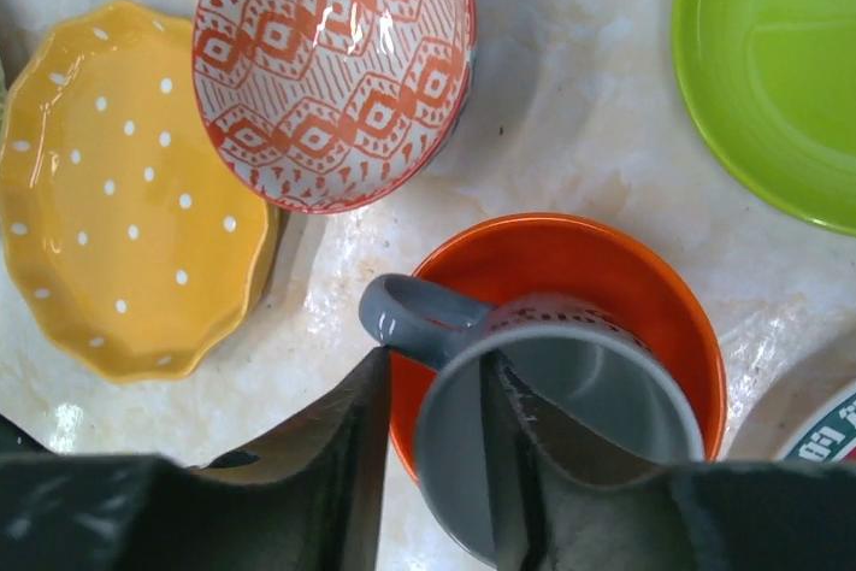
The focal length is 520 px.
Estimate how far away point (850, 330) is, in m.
0.185
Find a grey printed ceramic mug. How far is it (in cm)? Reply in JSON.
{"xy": [579, 359], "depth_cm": 16.3}
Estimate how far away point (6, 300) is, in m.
0.344
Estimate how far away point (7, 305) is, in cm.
34.4
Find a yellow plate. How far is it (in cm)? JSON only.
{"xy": [140, 234], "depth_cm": 28.4}
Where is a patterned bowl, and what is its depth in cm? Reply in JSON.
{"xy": [335, 71], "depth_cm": 23.2}
